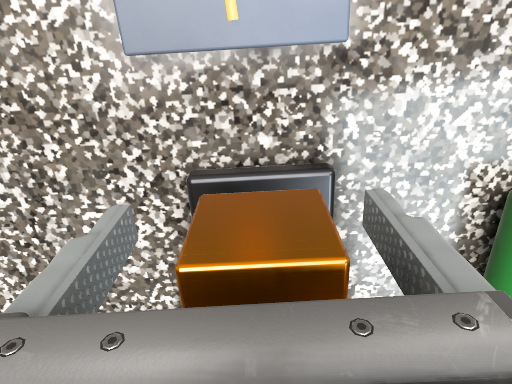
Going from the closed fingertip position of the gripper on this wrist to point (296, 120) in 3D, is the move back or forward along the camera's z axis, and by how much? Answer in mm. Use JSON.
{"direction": "forward", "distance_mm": 58}

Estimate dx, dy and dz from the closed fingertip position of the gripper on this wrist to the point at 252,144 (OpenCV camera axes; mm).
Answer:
(1, -43, 65)

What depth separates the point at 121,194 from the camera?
0.800 ft

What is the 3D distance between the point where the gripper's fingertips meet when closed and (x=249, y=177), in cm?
6.0

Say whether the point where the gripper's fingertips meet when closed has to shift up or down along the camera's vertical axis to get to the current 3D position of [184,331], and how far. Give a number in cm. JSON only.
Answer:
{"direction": "down", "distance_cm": 1.8}

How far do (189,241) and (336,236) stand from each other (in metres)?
0.046

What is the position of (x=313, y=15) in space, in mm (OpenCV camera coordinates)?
(32, -98, 186)

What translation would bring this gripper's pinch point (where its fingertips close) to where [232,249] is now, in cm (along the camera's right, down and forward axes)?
(-0.3, 0.6, -6.3)

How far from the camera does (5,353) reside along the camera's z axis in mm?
67

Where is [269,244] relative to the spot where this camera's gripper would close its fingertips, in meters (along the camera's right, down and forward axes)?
(0.008, 0.005, -0.062)

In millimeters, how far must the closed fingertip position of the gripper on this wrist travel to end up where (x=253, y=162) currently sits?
77

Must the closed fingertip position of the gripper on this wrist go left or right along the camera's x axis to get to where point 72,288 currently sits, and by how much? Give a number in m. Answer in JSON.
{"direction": "left", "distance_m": 0.055}

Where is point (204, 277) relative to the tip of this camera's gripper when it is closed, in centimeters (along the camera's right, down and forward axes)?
(-1.1, 1.3, -6.9)

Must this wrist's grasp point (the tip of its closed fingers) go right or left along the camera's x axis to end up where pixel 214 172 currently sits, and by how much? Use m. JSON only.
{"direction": "left", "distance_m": 0.024}

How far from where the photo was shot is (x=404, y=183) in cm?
24.1

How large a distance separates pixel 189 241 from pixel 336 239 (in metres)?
0.045

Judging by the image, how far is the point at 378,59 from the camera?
8.12 inches

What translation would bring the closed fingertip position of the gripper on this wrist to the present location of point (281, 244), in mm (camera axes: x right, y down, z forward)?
(11, 5, -62)

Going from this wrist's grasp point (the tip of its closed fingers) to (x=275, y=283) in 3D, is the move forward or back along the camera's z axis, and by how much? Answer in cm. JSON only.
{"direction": "back", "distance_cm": 6.8}

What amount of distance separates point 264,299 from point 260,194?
0.047 m
